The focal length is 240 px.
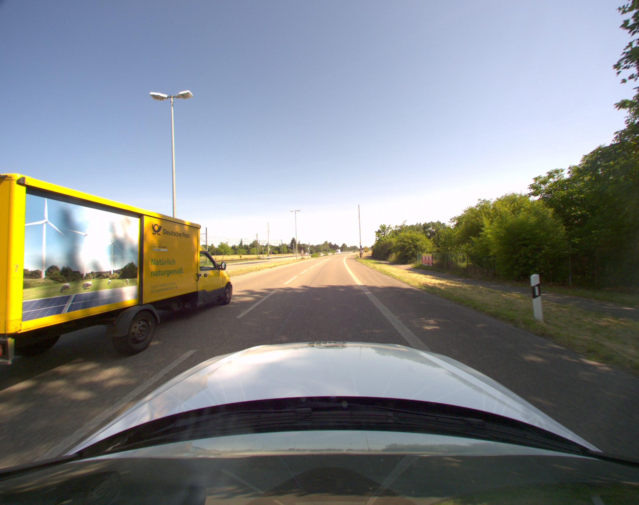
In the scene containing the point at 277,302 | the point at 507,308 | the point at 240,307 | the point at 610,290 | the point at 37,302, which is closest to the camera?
the point at 37,302

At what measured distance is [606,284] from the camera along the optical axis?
1181 centimetres

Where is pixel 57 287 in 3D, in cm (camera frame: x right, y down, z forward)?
(-290, 39, 260)

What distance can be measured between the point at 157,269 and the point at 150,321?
1223 mm

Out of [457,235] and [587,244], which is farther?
[457,235]

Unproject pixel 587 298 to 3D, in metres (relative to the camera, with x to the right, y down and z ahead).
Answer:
(9.79, 1.73, 8.90)

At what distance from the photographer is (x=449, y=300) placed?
7206 mm

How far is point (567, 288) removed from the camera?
37.3 feet

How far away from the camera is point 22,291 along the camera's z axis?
7.57 feet

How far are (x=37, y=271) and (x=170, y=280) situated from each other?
203cm

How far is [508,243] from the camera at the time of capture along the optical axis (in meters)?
13.6

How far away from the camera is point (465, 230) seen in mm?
18559

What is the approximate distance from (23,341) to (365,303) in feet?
20.6

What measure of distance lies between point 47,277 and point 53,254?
0.25 metres

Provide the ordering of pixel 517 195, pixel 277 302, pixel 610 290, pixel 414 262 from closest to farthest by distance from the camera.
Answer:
pixel 277 302
pixel 610 290
pixel 517 195
pixel 414 262

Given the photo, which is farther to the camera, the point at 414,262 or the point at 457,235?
the point at 414,262

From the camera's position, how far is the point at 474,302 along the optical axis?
21.5 ft

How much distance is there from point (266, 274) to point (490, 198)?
2093 centimetres

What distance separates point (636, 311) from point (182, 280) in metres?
12.0

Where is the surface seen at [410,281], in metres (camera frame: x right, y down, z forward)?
(4.12, 1.43, 11.42)

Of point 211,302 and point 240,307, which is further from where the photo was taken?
point 240,307

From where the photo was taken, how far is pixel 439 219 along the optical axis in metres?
78.1

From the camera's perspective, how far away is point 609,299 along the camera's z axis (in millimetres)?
8417
